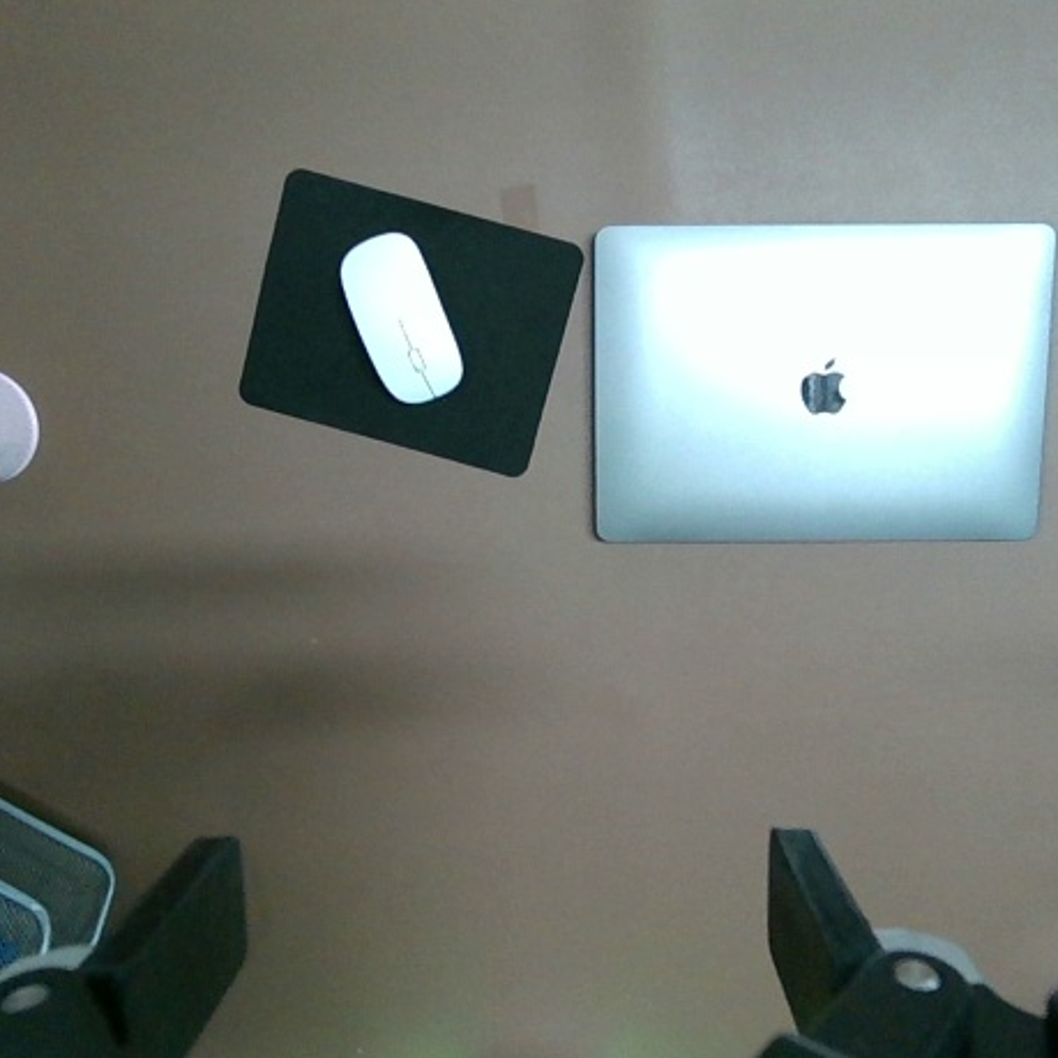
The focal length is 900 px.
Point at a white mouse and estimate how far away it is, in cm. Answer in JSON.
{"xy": [393, 298], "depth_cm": 57.9}
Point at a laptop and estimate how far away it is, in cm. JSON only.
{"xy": [807, 379], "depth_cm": 59.7}
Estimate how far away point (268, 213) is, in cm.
59.5
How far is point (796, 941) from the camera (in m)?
0.131
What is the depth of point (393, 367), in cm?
58.8
